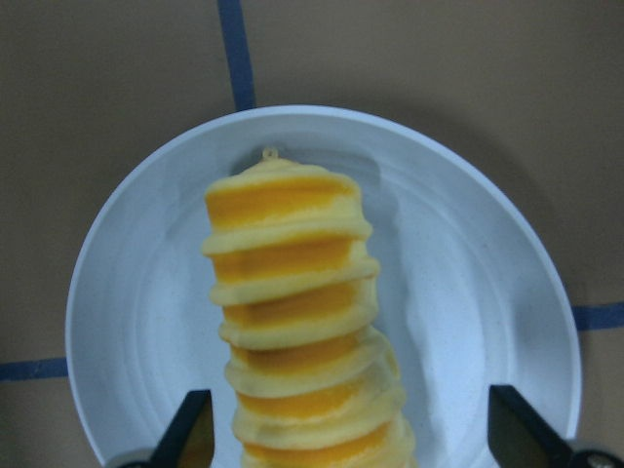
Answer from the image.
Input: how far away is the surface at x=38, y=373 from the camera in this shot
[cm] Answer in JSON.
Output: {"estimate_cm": 23.7}
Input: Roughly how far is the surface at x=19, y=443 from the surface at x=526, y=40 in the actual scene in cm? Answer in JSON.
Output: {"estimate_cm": 31.2}
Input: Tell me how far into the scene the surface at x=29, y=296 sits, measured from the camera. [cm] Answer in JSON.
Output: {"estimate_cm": 23.2}
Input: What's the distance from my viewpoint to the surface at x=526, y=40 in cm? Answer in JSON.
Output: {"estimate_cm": 16.7}
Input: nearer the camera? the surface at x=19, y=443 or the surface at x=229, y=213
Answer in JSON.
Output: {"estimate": "surface at x=229, y=213"}
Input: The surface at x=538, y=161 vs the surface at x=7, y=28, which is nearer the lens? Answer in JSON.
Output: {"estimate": "surface at x=538, y=161"}
